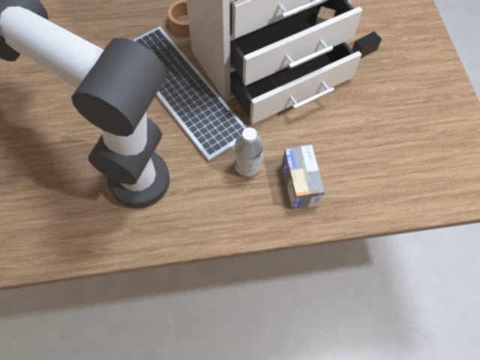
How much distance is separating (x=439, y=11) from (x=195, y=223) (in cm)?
216.5

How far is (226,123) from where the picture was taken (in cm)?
117.4

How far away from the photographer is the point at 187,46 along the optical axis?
1.30 m

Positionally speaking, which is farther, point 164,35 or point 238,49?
point 164,35

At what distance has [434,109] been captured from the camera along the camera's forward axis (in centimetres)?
122.2

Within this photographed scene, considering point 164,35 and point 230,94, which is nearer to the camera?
point 230,94

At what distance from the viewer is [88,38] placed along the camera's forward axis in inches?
51.63

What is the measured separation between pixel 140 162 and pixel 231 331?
1.08m

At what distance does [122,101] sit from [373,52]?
0.84 m

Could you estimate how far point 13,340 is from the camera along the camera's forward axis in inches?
70.22

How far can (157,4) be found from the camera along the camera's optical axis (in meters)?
1.37

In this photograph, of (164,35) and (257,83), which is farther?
(164,35)

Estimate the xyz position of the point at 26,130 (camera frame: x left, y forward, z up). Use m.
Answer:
(0.536, 1.177, 0.125)

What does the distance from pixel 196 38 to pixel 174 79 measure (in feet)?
0.39

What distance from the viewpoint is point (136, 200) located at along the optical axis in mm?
1059

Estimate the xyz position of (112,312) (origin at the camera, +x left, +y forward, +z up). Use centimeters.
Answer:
(49.8, 183.5, -51.8)

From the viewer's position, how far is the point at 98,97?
2.285 feet
